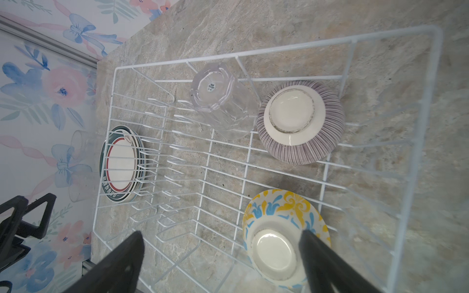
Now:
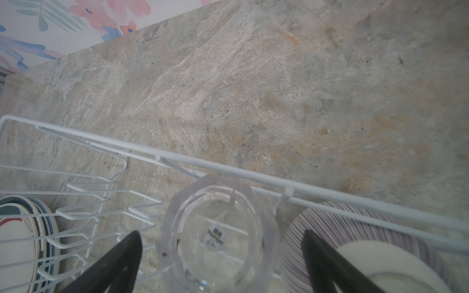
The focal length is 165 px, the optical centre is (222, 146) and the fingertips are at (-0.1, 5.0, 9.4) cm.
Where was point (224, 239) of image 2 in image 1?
[215, 86]
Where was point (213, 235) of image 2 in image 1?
[210, 86]
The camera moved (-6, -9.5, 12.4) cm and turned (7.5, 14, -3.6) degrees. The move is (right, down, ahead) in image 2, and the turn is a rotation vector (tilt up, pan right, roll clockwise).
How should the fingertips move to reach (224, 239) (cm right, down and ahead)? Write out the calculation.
Match in image 1: (215, 86)
Lens distortion: small, but non-square pixels can throw off triangulation
Estimated depth ~ 9.0 cm
Right of the camera ~ 0.1 cm
Down from the camera ~ 4.8 cm
From the fingertips = (right, down, depth) - fingertips = (0.1, 4.8, 9.0) - (-0.1, 5.0, 9.4) = (0.2, -0.2, -0.4) cm
Is that point where the fingertips would close? yes
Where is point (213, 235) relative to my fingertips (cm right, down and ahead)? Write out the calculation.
Match in image 1: (210, 86)
Lens distortion: small, but non-square pixels can throw off triangulation
Estimated depth ~ 9.2 cm
Right of the camera ~ -0.4 cm
Down from the camera ~ 4.7 cm
From the fingertips = (right, down, depth) - fingertips = (-0.4, 4.7, 9.2) - (-0.1, 5.0, 9.4) = (-0.3, -0.3, -0.2) cm
Is that point where the fingertips would close? yes
